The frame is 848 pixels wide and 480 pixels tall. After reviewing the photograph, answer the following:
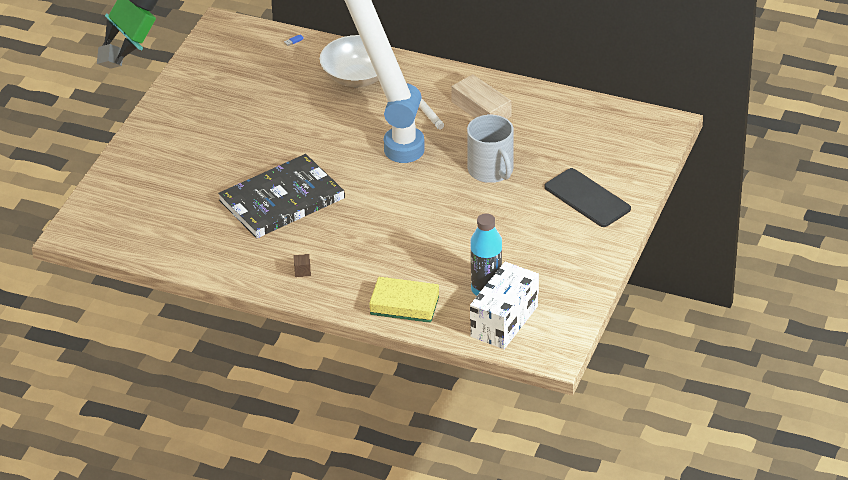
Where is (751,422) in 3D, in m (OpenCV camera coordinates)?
(0.659, 0.367, 5.304)

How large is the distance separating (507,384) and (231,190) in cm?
95.4

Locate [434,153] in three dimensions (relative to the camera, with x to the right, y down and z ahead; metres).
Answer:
(0.019, -0.157, 4.786)

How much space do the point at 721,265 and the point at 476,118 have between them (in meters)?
0.971

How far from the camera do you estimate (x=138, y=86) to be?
6.162 metres

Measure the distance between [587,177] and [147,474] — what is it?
45.02 inches

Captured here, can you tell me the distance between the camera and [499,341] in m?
4.393

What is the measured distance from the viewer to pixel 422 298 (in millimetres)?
4456

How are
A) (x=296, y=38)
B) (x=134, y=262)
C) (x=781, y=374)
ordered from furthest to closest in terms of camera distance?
1. (x=781, y=374)
2. (x=296, y=38)
3. (x=134, y=262)

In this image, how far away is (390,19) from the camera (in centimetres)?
538.9

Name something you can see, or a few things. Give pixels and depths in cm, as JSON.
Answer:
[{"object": "mug", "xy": [490, 148], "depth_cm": 466.9}, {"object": "marker", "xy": [431, 114], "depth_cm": 484.8}]

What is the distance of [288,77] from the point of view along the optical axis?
496.2 cm

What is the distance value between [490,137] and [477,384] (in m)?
0.805

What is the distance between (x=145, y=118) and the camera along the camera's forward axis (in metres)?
4.879

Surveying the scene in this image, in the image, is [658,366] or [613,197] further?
[658,366]

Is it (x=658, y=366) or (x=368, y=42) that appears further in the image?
(x=658, y=366)

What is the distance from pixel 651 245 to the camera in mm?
5523

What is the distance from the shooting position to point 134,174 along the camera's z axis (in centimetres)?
475.9
